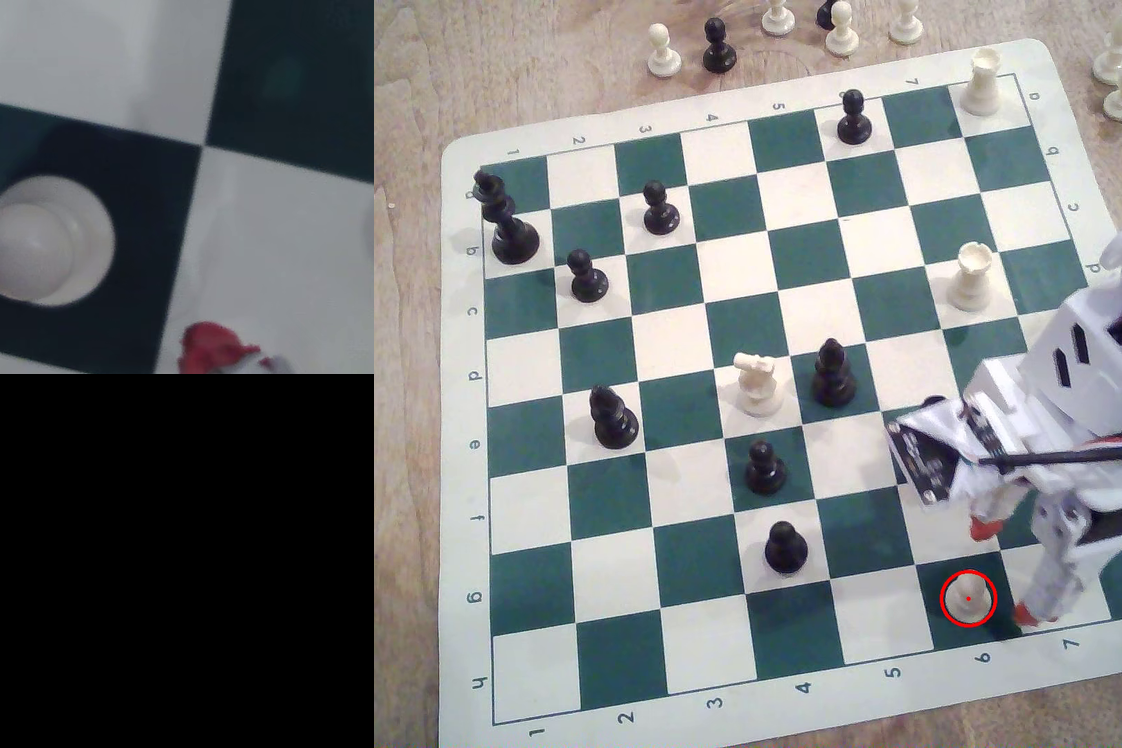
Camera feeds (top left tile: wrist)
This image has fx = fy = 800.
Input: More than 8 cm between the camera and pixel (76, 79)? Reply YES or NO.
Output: YES
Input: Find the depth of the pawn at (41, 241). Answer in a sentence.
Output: From where the picture was taken, the pawn at (41, 241) is about 9.8 cm away.
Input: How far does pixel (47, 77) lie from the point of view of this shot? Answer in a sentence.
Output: Pixel (47, 77) lies at roughly 11.5 cm from the camera.
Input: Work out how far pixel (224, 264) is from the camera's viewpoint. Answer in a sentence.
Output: The camera is separated from pixel (224, 264) by 11.6 cm.
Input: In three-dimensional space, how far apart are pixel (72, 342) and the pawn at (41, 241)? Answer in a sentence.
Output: The estimated distance from the pawn at (41, 241) to pixel (72, 342) is 2.4 cm.
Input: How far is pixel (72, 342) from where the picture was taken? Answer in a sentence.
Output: Pixel (72, 342) sits 11.6 cm from the camera.
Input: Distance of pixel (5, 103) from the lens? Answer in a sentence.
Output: The distance between the lens and pixel (5, 103) is 11.5 cm.
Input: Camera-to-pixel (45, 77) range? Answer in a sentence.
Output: The distance between the lens and pixel (45, 77) is 11.5 cm.
